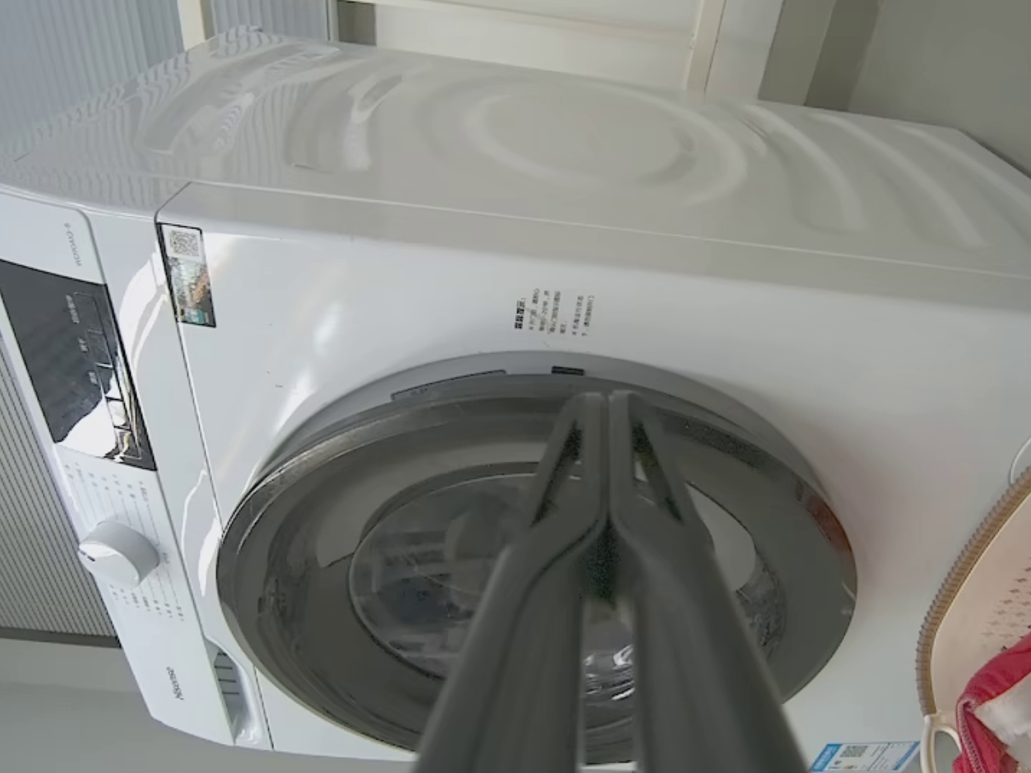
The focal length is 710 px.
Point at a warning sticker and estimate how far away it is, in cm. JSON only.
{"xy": [550, 310], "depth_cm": 42.9}
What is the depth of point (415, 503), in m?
0.502
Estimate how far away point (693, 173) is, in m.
0.554
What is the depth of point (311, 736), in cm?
67.1
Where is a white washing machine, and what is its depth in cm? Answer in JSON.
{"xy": [333, 248], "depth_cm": 41.0}
